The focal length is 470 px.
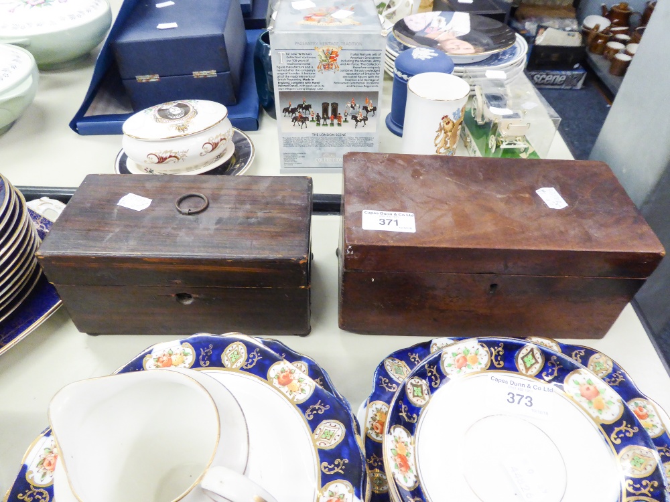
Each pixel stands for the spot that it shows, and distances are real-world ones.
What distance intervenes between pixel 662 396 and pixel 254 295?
50cm

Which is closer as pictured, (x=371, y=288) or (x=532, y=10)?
(x=371, y=288)

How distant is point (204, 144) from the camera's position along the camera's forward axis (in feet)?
2.40

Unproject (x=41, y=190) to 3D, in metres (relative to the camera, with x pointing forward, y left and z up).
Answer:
(0.79, 0.50, 0.10)

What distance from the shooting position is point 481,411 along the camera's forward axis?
1.56 feet

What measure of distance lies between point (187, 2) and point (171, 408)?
847 mm

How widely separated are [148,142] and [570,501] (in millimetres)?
695

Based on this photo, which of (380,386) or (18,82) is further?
(18,82)

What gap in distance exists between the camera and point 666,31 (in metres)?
0.63

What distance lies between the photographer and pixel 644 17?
2221mm

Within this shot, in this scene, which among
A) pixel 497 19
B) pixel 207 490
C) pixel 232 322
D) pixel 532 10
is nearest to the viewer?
pixel 207 490

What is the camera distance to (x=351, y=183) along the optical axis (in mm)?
586

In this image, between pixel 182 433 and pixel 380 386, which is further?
pixel 380 386

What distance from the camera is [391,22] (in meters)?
1.12

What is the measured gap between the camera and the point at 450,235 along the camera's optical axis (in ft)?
1.71

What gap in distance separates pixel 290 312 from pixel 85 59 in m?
0.98

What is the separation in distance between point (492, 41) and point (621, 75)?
5.48ft

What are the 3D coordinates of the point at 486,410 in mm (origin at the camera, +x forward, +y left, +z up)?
(477, -156, -164)

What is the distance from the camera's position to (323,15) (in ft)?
2.37

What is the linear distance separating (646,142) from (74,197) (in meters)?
0.78

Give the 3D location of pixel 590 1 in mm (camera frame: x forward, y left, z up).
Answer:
(2451, -1346, 1318)

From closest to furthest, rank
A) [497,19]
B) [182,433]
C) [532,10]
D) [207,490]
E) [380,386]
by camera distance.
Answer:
[207,490]
[182,433]
[380,386]
[497,19]
[532,10]

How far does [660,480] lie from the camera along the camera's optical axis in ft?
1.33
